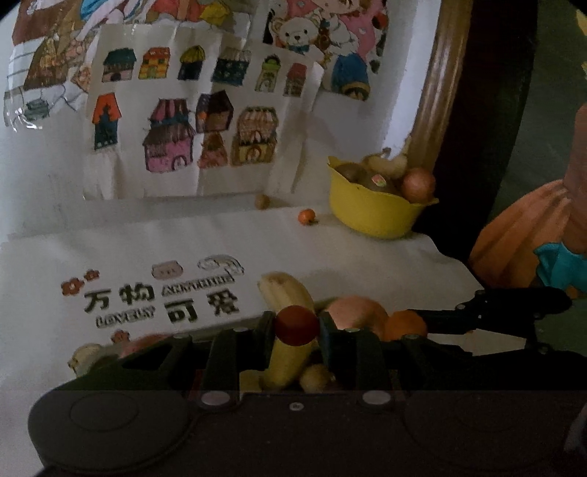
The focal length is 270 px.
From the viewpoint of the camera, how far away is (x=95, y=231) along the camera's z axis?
33.4cm

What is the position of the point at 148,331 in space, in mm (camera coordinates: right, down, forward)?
(-141, 77, 231)

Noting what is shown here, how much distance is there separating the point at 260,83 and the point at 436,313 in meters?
0.40

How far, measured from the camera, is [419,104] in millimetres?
480

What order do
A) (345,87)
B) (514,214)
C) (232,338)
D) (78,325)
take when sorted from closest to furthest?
1. (232,338)
2. (78,325)
3. (345,87)
4. (514,214)

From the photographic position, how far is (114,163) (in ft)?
1.04

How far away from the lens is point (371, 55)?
0.43 m

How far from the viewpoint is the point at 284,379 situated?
0.668 feet

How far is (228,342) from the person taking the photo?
0.09 metres

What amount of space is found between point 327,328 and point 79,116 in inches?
15.68

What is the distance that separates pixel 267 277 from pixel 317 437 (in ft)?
0.80

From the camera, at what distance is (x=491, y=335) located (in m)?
0.31

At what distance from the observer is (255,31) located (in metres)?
0.32

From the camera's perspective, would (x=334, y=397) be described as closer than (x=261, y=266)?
Yes

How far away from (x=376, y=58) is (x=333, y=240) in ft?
1.26

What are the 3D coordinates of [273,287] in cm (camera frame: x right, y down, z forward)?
(-2.2, 3.6, 27.6)

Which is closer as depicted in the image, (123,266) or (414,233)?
(123,266)

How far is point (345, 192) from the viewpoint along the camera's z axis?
44.0 cm

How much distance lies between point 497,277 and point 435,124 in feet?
1.41

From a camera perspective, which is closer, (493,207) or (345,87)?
(345,87)

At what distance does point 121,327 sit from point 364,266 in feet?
1.09

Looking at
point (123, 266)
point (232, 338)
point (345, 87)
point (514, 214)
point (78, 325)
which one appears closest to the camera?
point (232, 338)

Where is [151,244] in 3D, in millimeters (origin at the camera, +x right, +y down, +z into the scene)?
(-196, -8, 343)
